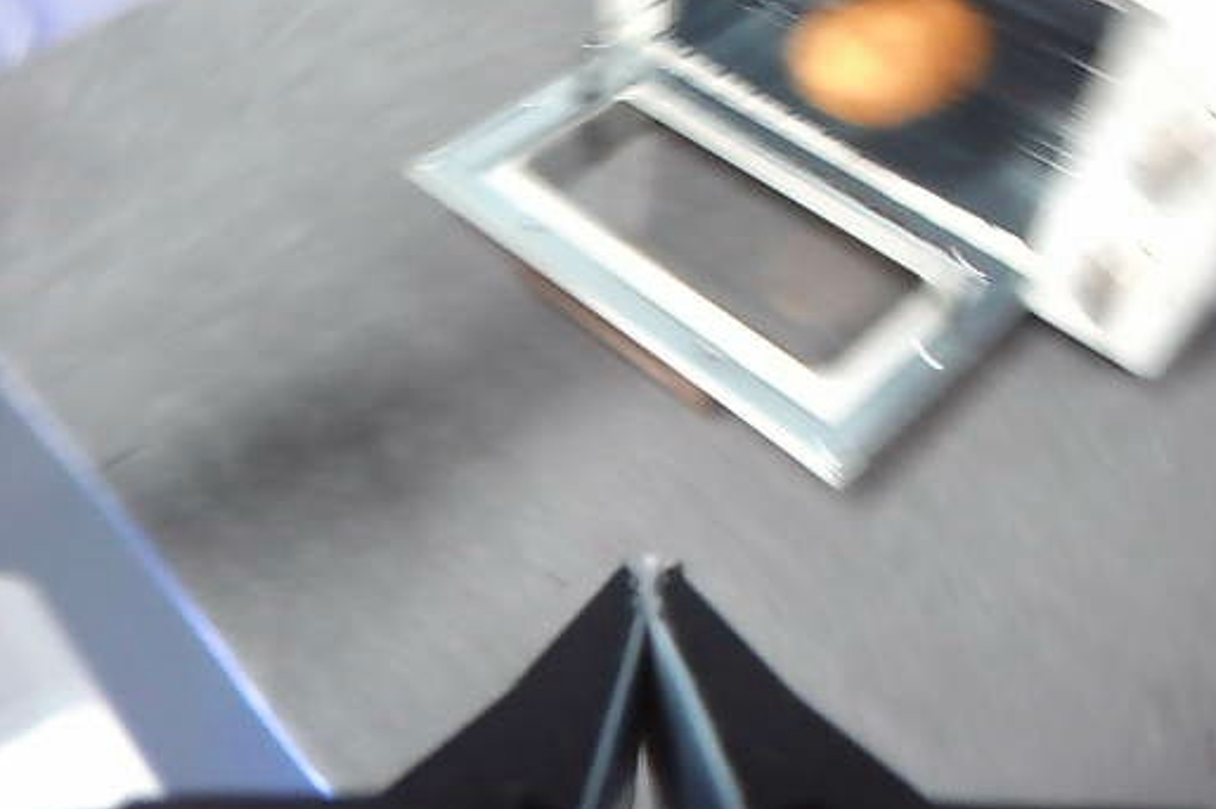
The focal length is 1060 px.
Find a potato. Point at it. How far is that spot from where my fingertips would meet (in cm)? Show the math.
Where the fingertips would meet: pixel (654, 590), depth ≈ 13.4 cm
Potato: pixel (890, 53), depth ≈ 50.1 cm
Forward = object depth − fingertip depth = 50.1 − 13.4 = 36.7 cm
Right of the fingertips ≈ 11.0 cm
Down from the fingertips ≈ -18.2 cm
Straight-line distance = √(forward² + right² + down²) = √(36.7² + 11.0² + (-18.2)²) = 42.4 cm
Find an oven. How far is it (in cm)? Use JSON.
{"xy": [1158, 176], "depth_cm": 42.6}
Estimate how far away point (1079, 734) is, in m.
0.424
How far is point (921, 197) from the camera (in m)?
0.543
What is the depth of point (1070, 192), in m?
0.466
